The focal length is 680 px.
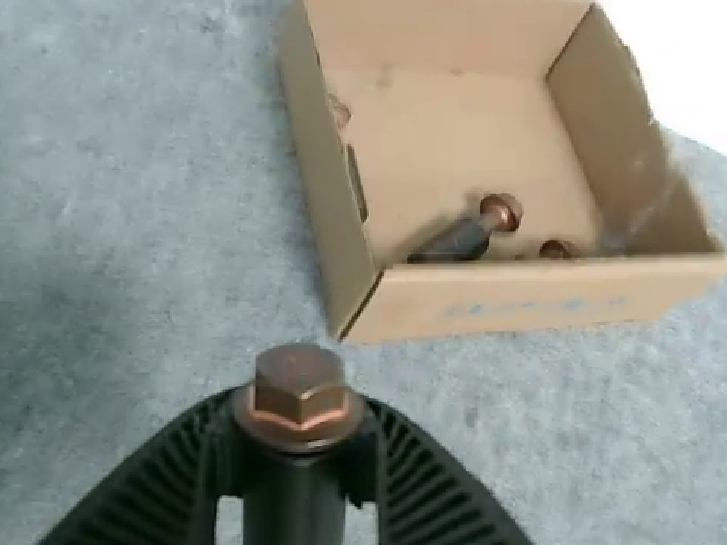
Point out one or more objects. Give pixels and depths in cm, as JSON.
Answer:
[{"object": "black sleeve", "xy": [295, 495], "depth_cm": 10.9}, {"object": "cardboard box", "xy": [360, 214], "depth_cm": 24.1}, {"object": "copper hex-head bolt", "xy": [296, 395], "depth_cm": 10.7}]

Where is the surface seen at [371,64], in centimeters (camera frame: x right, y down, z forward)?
(0.4, -10.5, 34.9)

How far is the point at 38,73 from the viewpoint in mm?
287

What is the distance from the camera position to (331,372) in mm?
112

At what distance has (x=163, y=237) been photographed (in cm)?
26.6

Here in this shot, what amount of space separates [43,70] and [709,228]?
0.949 ft

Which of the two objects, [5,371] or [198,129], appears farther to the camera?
[198,129]

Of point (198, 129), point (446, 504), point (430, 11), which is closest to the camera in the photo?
point (446, 504)

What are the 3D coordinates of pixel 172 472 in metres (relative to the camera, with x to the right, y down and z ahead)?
(-0.028, 0.029, 0.099)

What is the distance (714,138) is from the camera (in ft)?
1.32

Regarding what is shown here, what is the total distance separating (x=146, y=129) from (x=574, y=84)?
8.68 inches

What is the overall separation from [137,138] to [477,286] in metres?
0.15

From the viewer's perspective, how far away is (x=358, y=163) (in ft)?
1.04

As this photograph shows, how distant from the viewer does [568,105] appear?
37.1 centimetres

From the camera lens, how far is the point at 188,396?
0.24m

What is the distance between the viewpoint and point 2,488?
8.08 inches

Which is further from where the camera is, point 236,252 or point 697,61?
point 697,61

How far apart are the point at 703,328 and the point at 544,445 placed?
11.6 centimetres
